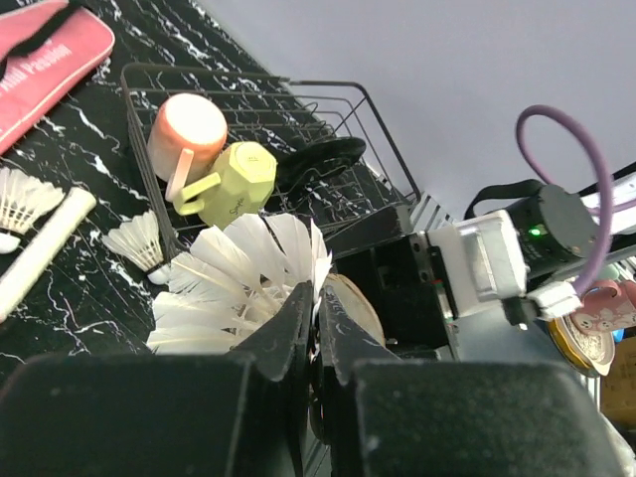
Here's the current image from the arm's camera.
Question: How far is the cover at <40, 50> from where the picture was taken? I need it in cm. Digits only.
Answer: 50.2

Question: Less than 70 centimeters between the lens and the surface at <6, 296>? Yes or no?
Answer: Yes.

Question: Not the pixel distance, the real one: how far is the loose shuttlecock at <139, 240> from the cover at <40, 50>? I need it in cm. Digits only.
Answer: 30.3

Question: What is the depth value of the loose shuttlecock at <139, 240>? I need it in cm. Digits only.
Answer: 44.0

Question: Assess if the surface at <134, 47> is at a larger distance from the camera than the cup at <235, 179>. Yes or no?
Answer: Yes.

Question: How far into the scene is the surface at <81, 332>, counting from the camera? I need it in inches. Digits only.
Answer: 16.2

